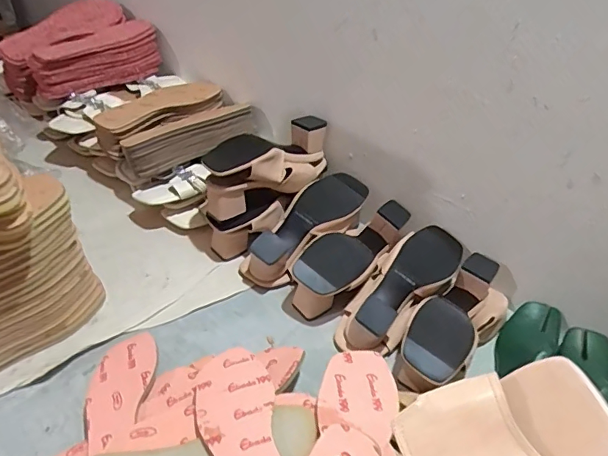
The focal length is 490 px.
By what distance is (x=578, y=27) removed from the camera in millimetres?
534

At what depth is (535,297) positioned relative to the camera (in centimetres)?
74.5

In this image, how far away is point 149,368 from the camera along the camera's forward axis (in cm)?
60.9

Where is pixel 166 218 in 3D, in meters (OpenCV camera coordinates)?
(-0.238, -0.016, 0.842)

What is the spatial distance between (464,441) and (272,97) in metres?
0.845

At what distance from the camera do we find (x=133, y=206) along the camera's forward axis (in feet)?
2.911

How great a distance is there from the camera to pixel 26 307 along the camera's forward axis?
610 mm

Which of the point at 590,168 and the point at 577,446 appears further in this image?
the point at 590,168

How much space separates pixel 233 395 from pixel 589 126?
1.695 ft

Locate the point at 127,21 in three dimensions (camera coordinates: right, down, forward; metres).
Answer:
(-0.369, -0.432, 1.021)

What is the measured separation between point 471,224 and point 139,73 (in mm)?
714

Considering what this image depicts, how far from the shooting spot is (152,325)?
0.710 metres

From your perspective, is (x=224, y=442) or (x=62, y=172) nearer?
(x=224, y=442)

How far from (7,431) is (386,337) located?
499 mm

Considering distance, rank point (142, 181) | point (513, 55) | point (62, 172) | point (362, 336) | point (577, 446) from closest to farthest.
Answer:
1. point (577, 446)
2. point (513, 55)
3. point (362, 336)
4. point (142, 181)
5. point (62, 172)

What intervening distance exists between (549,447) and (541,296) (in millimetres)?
468

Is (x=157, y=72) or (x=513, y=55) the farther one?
(x=157, y=72)

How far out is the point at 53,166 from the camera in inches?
37.27

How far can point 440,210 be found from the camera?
30.36 inches

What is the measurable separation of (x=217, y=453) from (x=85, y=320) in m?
0.328

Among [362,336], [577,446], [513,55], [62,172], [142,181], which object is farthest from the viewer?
[62,172]

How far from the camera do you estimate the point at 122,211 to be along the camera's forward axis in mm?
880

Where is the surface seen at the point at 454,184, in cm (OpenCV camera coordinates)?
(22.9, -6.7, 74.4)
